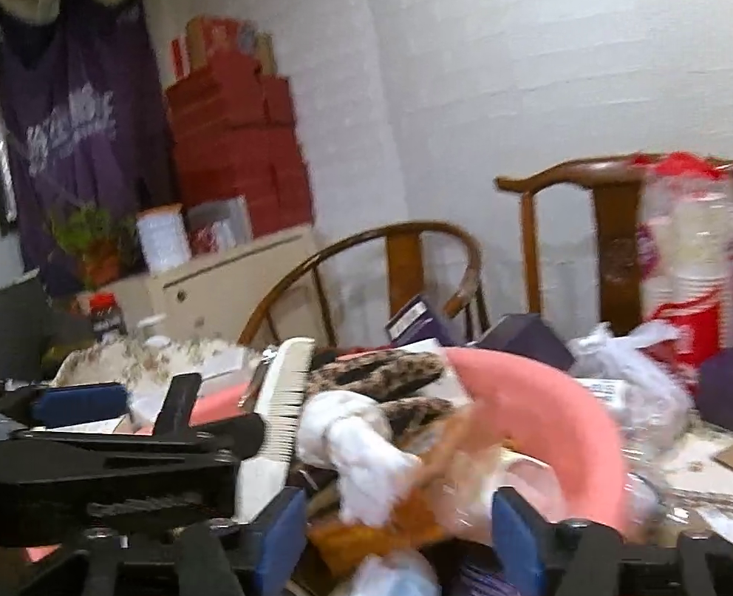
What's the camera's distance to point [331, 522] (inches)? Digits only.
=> 9
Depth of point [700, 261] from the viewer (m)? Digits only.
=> 0.43
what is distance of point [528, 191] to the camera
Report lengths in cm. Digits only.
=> 107
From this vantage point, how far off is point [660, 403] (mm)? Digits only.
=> 399
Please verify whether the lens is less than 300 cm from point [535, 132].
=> yes
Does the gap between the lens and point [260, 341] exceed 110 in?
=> no
